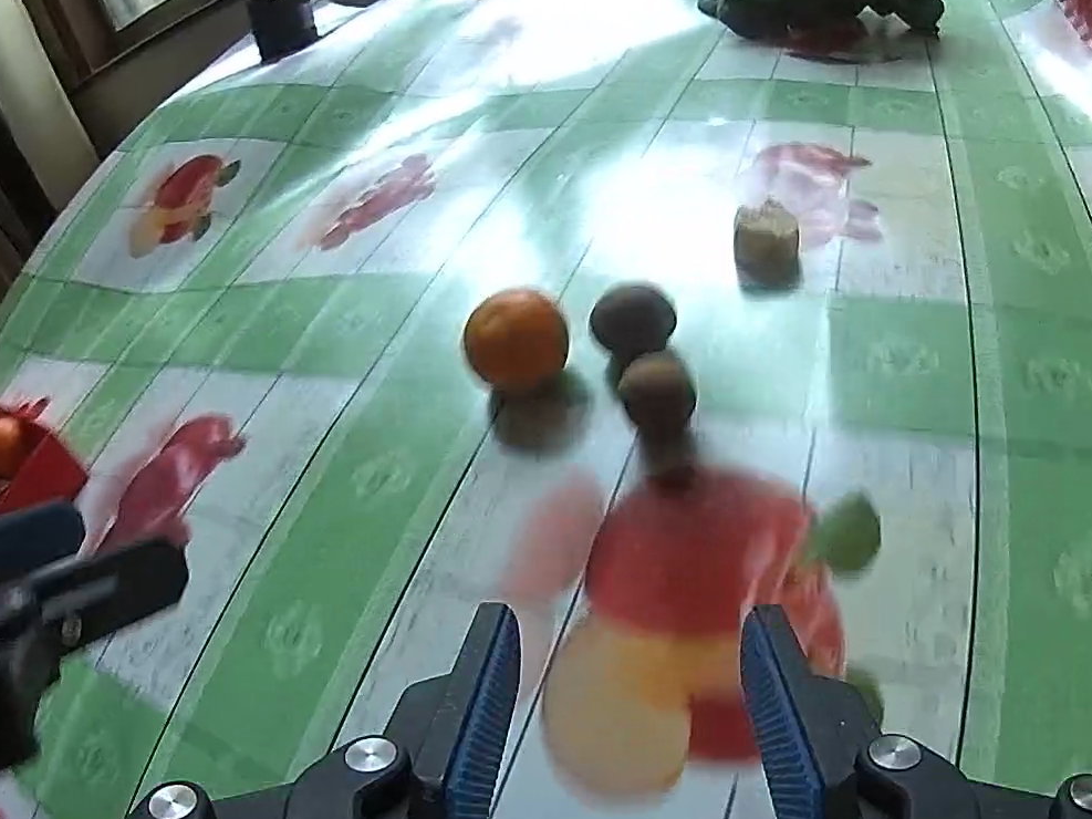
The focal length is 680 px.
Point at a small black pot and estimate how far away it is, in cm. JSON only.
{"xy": [283, 28], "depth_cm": 45.4}
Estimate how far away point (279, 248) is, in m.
0.325
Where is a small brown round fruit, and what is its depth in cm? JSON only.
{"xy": [634, 318], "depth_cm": 20.1}
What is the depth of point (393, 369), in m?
0.236
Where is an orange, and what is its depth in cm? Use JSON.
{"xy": [517, 332], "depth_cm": 19.5}
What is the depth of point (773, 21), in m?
0.384
